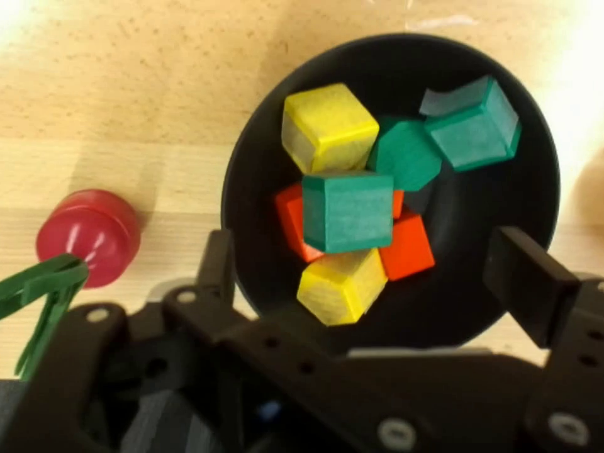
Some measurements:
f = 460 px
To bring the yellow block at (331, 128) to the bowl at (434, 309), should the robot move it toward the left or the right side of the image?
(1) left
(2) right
2
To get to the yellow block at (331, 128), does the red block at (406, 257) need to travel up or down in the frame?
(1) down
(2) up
2
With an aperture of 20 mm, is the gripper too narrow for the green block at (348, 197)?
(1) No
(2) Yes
2
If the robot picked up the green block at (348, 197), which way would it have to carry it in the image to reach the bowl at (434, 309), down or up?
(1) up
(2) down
2
